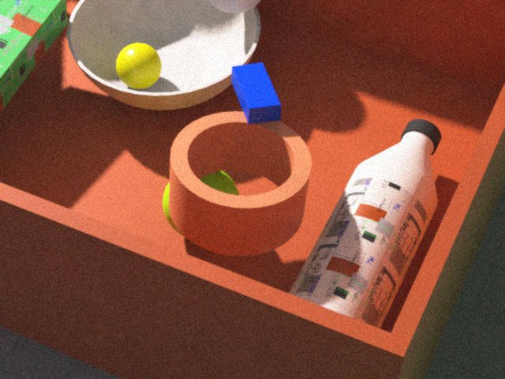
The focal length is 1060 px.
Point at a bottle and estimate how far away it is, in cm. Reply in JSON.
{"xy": [374, 230], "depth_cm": 75.7}
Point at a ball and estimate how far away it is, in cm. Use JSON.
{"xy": [139, 65], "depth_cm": 91.1}
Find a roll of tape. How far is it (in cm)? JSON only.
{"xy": [231, 213], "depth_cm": 71.7}
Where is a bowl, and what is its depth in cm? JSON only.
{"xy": [178, 42], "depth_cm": 97.7}
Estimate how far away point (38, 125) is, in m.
0.92
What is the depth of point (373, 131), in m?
0.91
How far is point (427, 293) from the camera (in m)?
0.60
